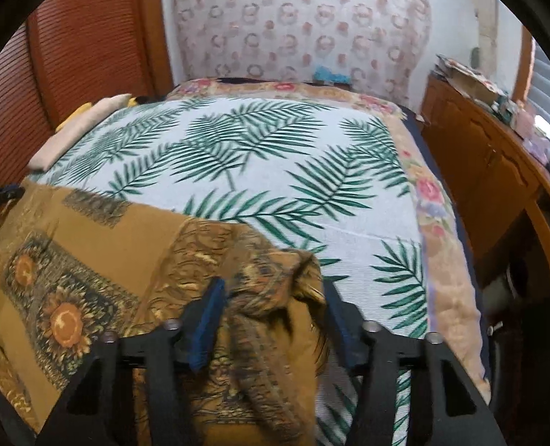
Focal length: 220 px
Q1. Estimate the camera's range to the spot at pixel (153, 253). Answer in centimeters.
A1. 12.8 centimeters.

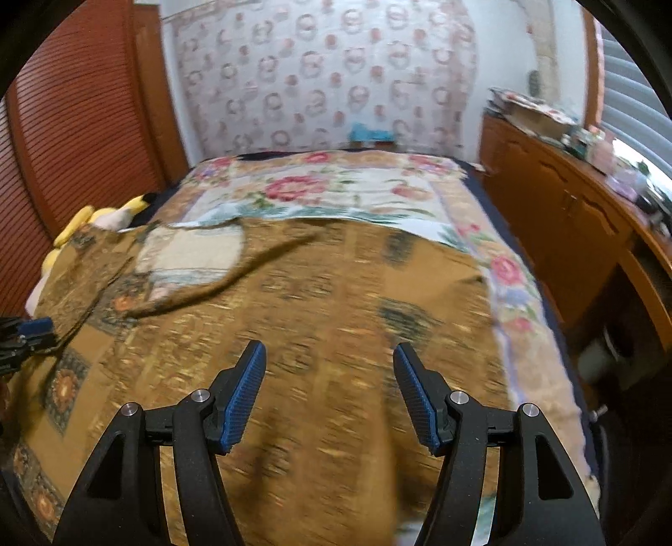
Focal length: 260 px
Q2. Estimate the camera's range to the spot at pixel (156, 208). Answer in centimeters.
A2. 91.1 centimeters.

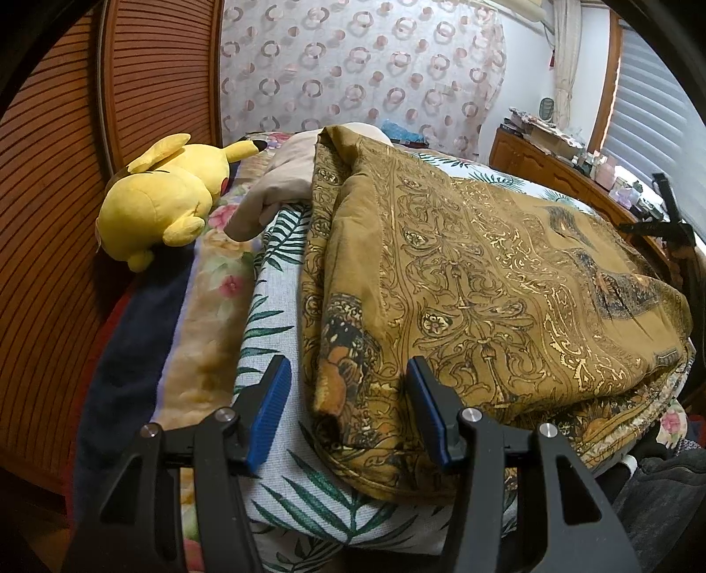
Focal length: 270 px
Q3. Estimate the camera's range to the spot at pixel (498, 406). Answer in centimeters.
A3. 9.8 centimeters.

